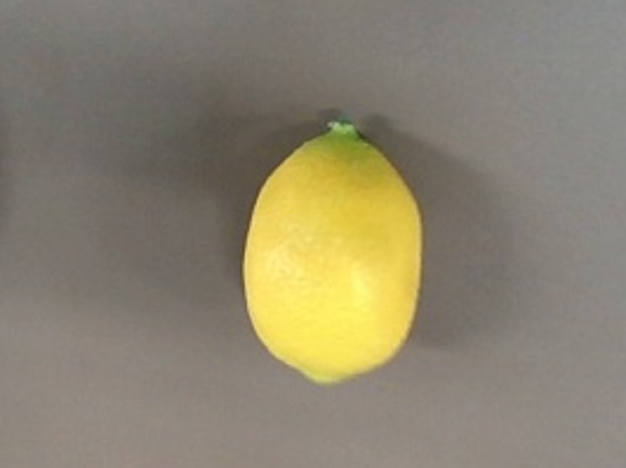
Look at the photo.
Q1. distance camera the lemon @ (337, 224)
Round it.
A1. about 12 in

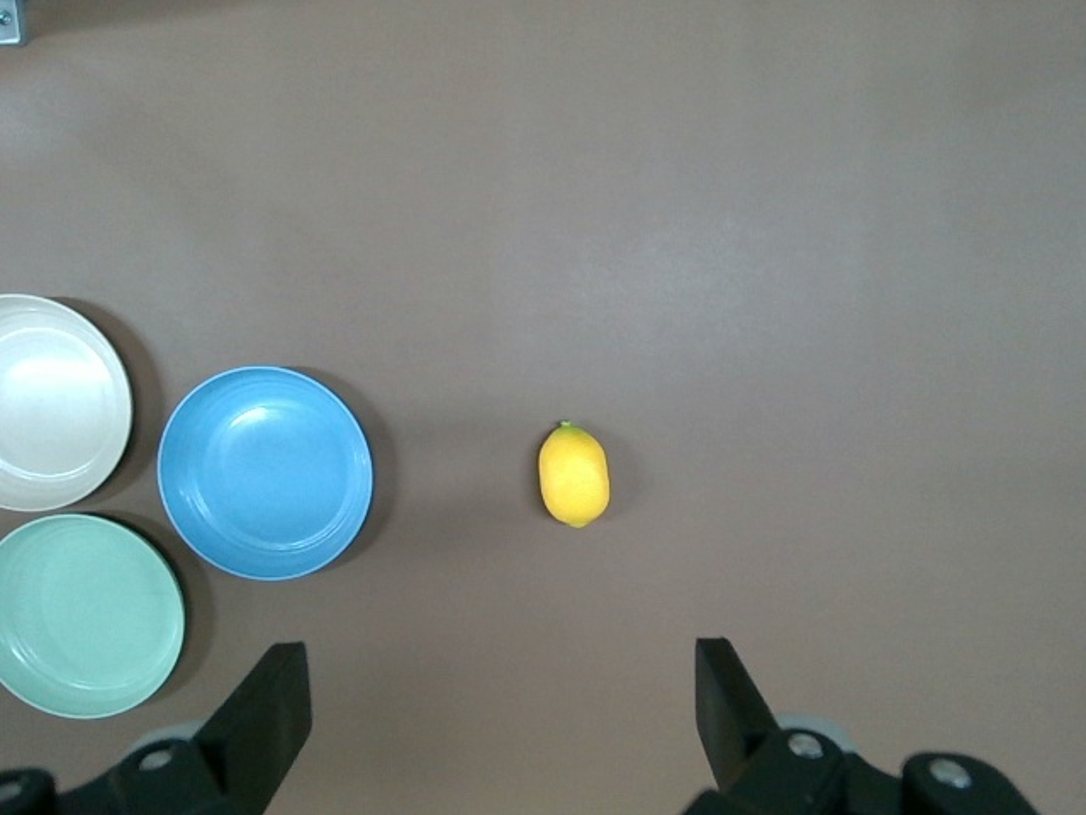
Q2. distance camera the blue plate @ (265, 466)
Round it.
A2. about 24 in

